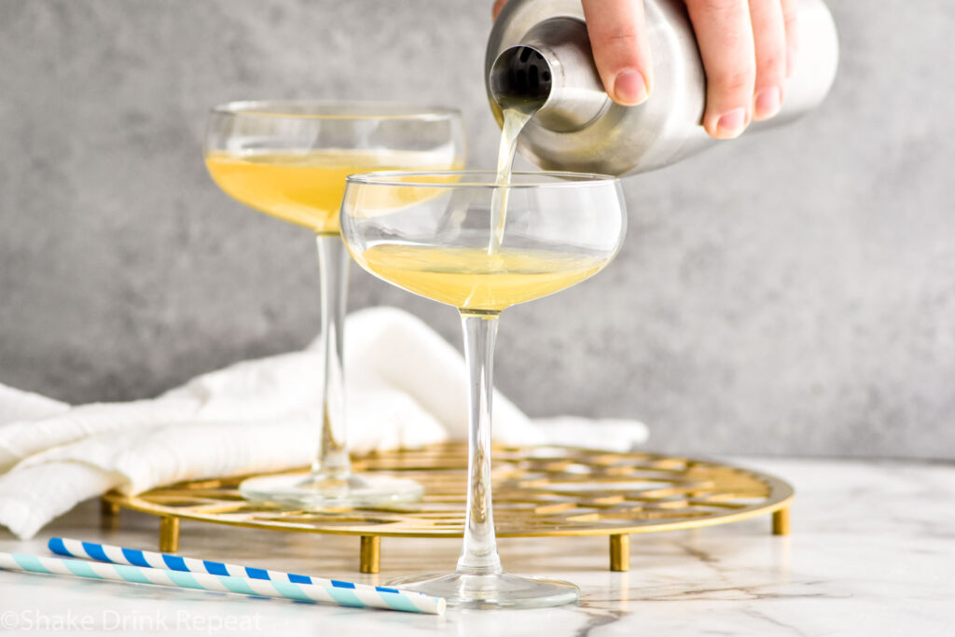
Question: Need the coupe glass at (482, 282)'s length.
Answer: 0.147 metres

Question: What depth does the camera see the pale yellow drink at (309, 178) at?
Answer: 0.822 metres

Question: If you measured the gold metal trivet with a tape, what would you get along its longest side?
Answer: 0.288 metres

